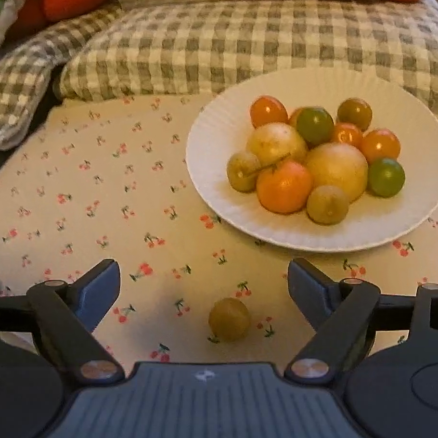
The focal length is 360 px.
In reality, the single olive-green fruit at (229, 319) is 3cm wide.
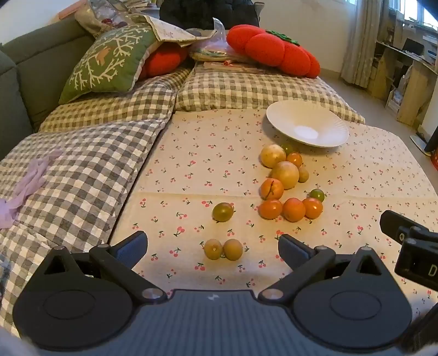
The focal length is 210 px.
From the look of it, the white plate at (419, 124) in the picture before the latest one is 26cm from the camera.
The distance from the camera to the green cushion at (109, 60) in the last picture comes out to 46cm.
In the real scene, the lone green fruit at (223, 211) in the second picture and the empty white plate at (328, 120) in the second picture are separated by 39cm, point to point.
